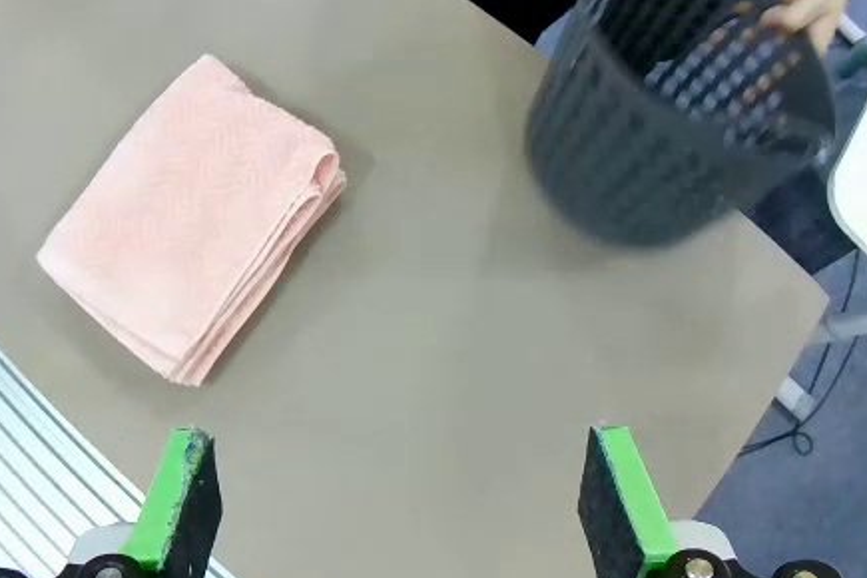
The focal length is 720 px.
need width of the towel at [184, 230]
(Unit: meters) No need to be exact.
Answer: 0.25
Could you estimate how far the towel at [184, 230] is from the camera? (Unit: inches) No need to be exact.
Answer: 25
